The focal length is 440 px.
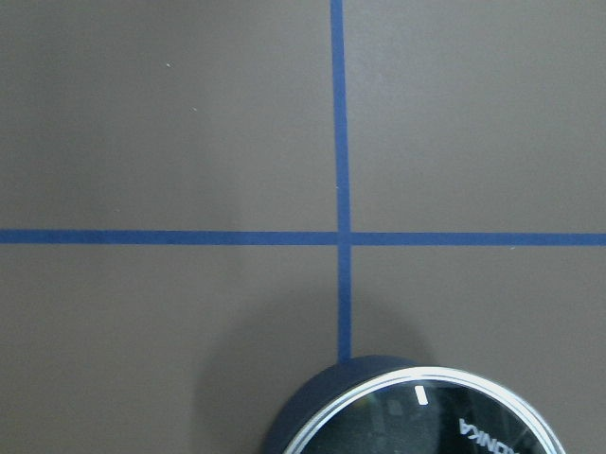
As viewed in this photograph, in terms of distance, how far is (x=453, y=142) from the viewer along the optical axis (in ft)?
1.151

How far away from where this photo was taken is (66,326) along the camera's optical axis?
0.972 ft

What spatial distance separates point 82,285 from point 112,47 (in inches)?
6.88

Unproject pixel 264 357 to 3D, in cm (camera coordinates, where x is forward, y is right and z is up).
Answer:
(31.1, -2.7, -9.1)

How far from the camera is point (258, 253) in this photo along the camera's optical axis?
32.0cm

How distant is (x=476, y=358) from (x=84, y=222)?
302 mm

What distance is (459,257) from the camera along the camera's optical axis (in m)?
0.340

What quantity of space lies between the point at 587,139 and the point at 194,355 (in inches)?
14.13

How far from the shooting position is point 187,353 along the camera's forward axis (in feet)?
0.999

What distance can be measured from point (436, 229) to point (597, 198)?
0.474 feet

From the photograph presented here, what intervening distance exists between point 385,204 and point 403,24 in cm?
15.1

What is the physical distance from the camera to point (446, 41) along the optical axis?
1.183ft

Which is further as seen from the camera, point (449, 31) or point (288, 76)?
point (449, 31)

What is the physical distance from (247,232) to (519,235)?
214 mm

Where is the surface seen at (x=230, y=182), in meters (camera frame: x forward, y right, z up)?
(0.323, -0.053, 0.035)

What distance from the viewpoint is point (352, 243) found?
1.082 ft

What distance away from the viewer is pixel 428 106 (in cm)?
35.1

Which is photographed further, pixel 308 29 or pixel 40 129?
pixel 308 29

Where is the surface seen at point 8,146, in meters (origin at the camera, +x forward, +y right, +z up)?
(0.306, -0.206, 0.058)

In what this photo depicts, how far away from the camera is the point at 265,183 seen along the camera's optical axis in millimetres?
327
